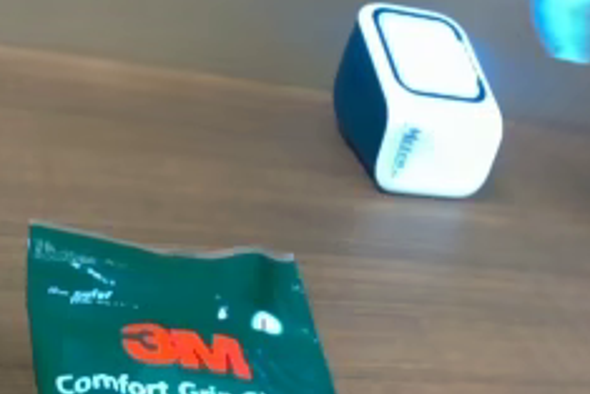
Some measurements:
Prompt: Tell me if the small white scanner box would slide into a 0.05 meters opening without touching the sides. Format: JSON
Response: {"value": false}

Prompt: Looking at this photo, what's the depth of the small white scanner box in metres? Round it. Format: JSON
Response: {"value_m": 0.53}

